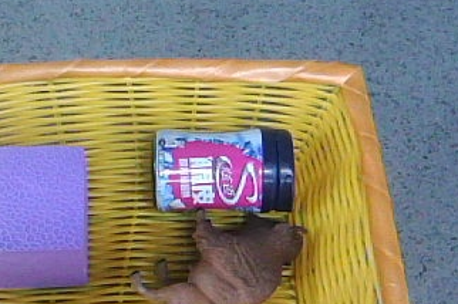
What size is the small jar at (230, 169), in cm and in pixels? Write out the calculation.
Real size ≈ 7.6 cm
Edges: (155, 169), (293, 169)
Size in the image = 293 - 155 = 138 px
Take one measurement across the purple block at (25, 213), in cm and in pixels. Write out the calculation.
Real size ≈ 7.8 cm
Edges: (25, 147), (25, 287)
Size in the image = 287 - 147 = 140 px
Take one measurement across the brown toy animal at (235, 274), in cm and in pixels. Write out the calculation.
Real size ≈ 5.3 cm
Edges: (195, 232), (261, 301)
Size in the image = √((261 - 195)² + (301 - 232)²) = 95 px
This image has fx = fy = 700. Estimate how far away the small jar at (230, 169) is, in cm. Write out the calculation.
Distance = focal length · real size / size in the image = 700 · 7.6 / 138 = 38.6 cm
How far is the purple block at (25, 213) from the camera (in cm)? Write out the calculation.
Distance = focal length · real size / size in the image = 700 · 7.8 / 140 = 39.0 cm
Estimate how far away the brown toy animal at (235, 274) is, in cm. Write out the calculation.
Distance = focal length · real size / size in the image = 700 · 5.3 / 95 = 39.1 cm
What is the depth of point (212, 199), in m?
0.393
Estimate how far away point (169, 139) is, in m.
0.394
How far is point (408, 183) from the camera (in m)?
0.434
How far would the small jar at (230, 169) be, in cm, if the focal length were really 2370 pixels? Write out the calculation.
Distance = focal length · real size / size in the image = 2370 · 7.6 / 138 = 130.5 cm
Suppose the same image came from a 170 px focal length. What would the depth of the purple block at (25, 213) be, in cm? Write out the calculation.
Distance = focal length · real size / size in the image = 170 · 7.8 / 140 = 9.5 cm
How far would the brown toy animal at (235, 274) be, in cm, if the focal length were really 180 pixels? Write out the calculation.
Distance = focal length · real size / size in the image = 180 · 5.3 / 95 = 10.0 cm
